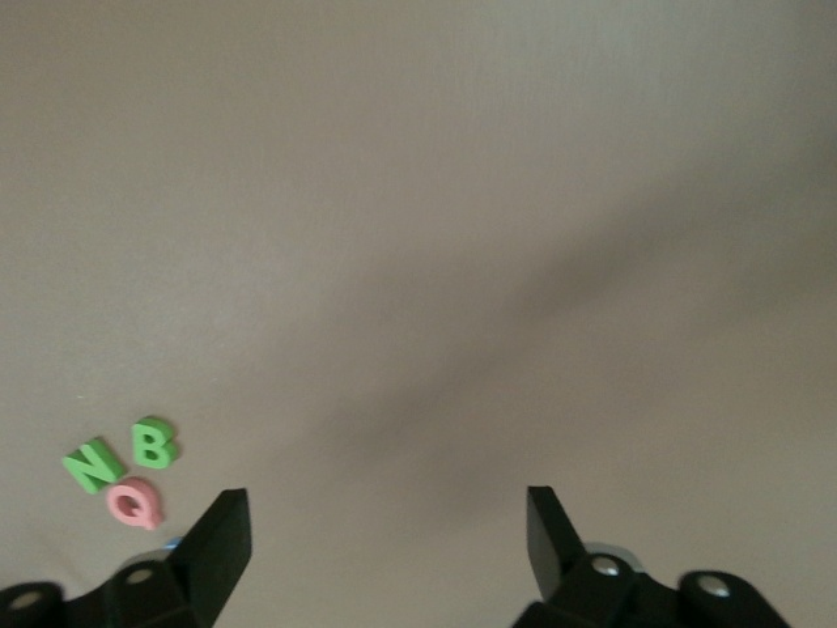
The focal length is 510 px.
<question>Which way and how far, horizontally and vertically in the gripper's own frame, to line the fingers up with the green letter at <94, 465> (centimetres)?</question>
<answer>Move 20.5 centimetres left and 5.9 centimetres down.</answer>
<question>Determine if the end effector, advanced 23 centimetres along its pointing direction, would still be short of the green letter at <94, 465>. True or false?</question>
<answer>False</answer>
